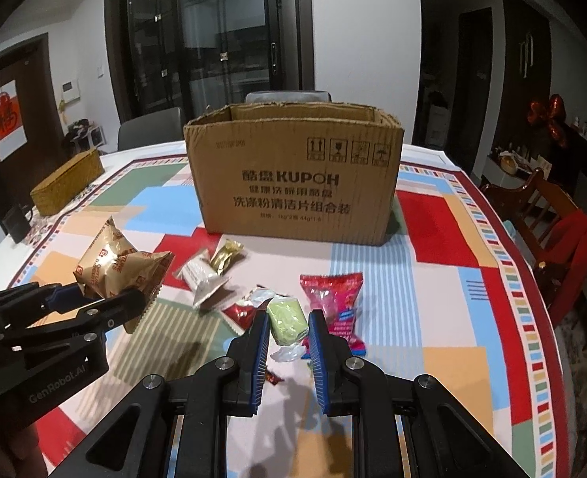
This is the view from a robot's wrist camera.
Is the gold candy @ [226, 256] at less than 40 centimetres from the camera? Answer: yes
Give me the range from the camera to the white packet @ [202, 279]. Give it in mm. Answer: 233
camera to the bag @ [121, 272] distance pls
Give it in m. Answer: 0.126
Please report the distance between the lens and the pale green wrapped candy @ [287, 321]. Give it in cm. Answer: 11.7
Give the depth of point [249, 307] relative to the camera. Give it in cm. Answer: 21.6
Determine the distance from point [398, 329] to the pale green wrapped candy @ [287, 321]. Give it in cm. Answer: 14.7
